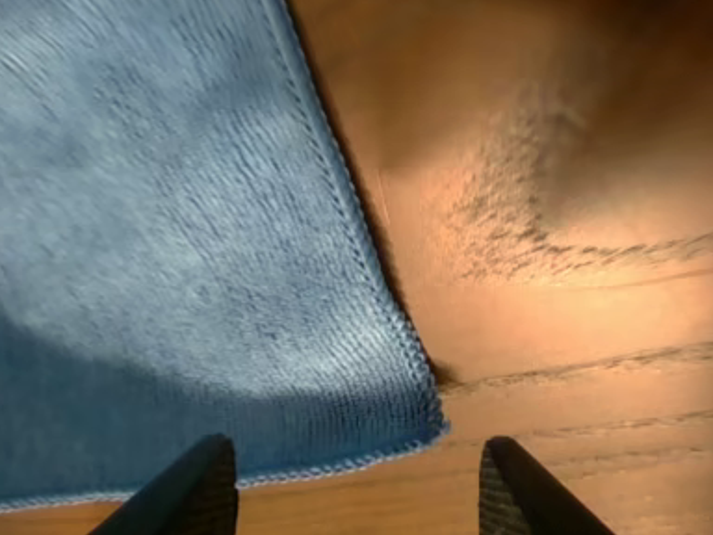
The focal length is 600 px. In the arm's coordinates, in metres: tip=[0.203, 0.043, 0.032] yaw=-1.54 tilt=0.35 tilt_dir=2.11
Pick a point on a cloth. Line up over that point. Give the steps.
Cloth: at (77, 288)
Where the gripper would land: (421, 303)
Error right in the image: about -0.097 m
Error up in the image: about -0.019 m, after correcting for the viewing angle (in raw pixels, the point is above the landing spot)
Image right, in the arm's axes = (cos(yaw), sin(yaw)) = (cos(-1.54), sin(-1.54)) = (0.031, -1.000)
Image up, in the arm's axes = (-sin(yaw), cos(yaw)) = (1.000, 0.031)
Move = error right * image right + error up * image up = -0.097 * (0.031, -1.000) + (-0.019) * (1.000, 0.031) = (-0.022, 0.096) m
New position = tip + move = (0.203, 0.043) + (-0.022, 0.096) = (0.181, 0.139) m
Length of the move = sqrt((-0.022)^2 + 0.096^2) = 0.098 m
Lined up already (within 0.02 m)? 0.098 >= 0.02, so no
